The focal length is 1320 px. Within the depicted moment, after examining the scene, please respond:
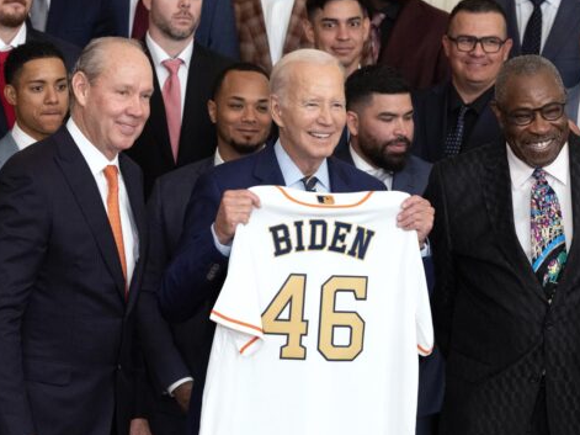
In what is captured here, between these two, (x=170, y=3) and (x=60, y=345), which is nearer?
(x=60, y=345)

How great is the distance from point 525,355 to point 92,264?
1.25 m

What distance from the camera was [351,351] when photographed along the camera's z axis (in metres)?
3.60

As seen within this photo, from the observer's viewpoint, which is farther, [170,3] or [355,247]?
[170,3]

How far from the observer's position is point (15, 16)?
5202 mm

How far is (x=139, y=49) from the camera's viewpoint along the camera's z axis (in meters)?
3.70

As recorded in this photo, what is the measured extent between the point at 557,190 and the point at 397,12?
2539mm

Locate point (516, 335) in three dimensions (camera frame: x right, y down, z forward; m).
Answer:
(0.65, 0.34, 3.75)

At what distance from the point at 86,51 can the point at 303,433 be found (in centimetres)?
121

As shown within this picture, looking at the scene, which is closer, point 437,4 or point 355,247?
point 355,247

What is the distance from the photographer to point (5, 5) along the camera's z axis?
5182 mm

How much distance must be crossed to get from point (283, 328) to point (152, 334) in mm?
750

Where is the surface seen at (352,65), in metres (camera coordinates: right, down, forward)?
(0.27, -0.65, 5.65)

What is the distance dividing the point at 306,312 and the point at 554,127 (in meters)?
0.92

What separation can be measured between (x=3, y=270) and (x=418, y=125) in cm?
236

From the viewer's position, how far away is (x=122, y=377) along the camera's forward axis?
372cm

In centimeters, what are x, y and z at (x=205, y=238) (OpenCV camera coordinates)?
(-23, 6, 355)

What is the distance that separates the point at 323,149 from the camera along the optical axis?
142 inches

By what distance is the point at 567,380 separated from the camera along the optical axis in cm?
377

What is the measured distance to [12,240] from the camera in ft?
11.2

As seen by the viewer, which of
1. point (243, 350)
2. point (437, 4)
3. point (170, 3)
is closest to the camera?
point (243, 350)

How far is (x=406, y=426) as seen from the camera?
3.65 m

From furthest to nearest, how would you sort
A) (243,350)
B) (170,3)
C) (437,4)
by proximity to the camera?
(437,4) → (170,3) → (243,350)
